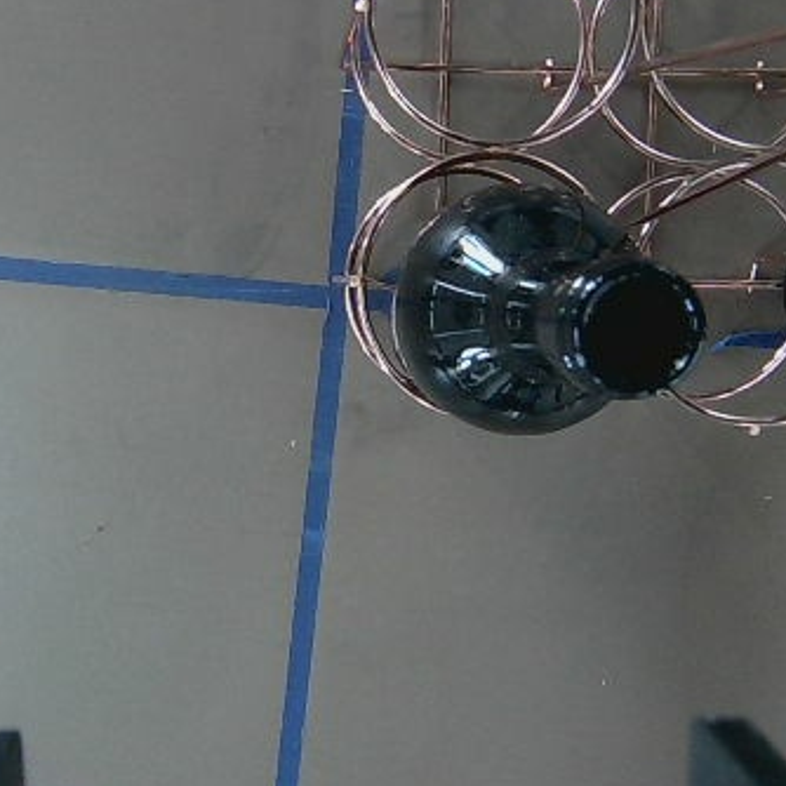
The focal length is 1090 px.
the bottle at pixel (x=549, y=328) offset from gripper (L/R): 0.047 meters right
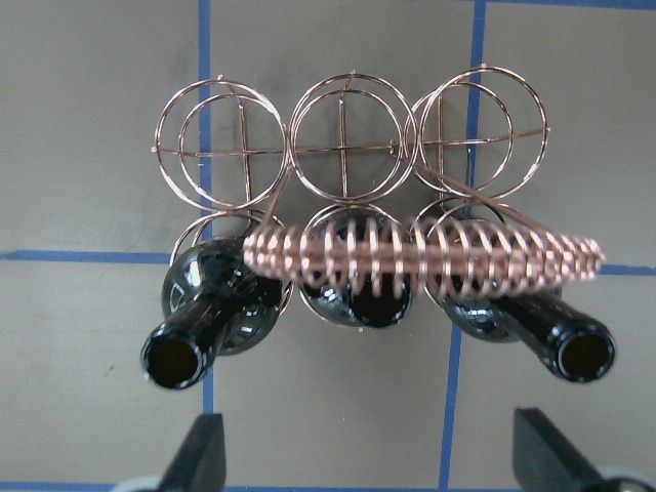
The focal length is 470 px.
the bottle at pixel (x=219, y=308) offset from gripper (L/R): 0.064 meters left
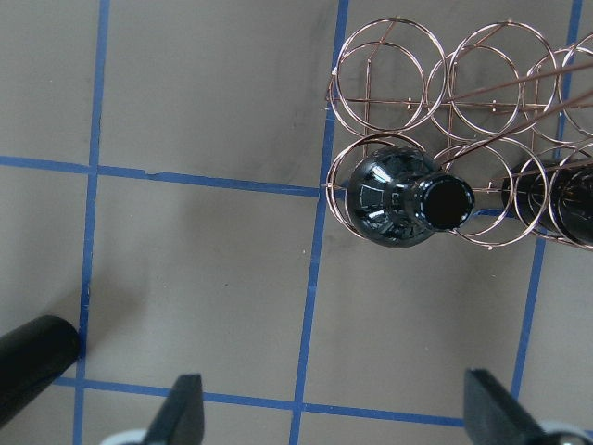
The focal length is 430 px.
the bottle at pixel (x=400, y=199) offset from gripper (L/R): 0.048 meters right
